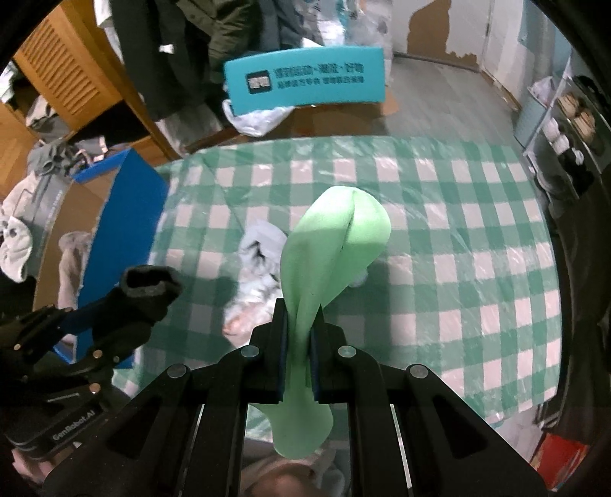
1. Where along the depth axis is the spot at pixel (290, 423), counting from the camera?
Approximately 0.100 m
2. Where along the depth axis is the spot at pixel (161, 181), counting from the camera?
Approximately 0.338 m
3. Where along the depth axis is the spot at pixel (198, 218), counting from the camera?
Approximately 0.315 m
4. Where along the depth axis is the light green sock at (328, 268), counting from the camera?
Approximately 0.100 m
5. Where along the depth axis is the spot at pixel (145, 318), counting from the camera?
Approximately 0.136 m
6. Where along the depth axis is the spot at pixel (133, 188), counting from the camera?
Approximately 0.275 m
